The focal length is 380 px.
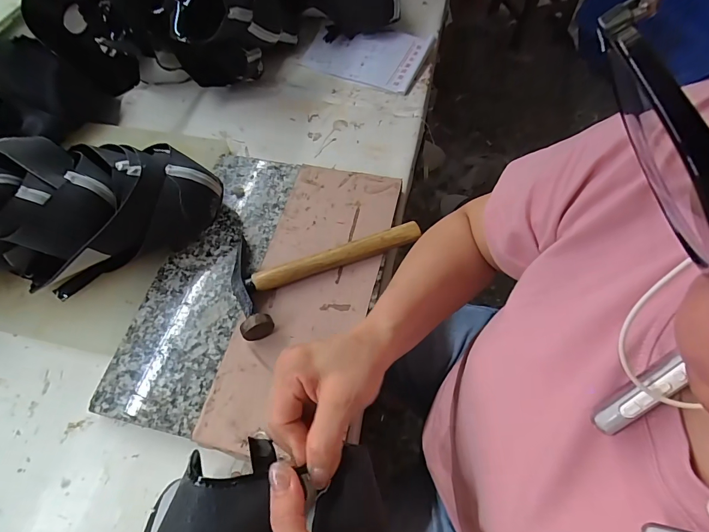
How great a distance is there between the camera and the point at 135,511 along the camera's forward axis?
0.38 metres

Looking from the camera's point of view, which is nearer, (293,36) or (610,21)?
(293,36)

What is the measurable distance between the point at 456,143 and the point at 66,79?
4.326ft

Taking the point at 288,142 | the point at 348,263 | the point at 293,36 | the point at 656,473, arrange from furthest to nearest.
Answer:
the point at 293,36 > the point at 288,142 > the point at 348,263 > the point at 656,473

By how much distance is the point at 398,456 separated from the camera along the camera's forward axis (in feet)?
3.32

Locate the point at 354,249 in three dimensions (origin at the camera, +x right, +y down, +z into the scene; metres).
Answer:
(0.000, -0.020, 0.459)

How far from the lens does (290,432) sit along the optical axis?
0.824ft

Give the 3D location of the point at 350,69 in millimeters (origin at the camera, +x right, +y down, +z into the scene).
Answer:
(-7, -357, 687)

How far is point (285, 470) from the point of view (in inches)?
9.50

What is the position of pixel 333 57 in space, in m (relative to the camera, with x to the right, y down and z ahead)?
(-0.040, -0.395, 0.717)

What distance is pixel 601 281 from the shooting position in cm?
22.3

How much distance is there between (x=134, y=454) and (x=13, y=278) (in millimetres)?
283

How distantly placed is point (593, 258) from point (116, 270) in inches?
19.69

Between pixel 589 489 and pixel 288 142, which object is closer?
pixel 589 489

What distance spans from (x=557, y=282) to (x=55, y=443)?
0.52m

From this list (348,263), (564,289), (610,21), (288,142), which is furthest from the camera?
(610,21)

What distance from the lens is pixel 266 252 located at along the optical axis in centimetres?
48.3

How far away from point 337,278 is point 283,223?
112 mm

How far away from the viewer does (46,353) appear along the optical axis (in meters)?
0.46

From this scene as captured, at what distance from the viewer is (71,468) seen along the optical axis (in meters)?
0.40

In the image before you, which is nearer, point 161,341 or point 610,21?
point 161,341

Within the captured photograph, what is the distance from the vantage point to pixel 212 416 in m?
0.39

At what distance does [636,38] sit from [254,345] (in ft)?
7.69
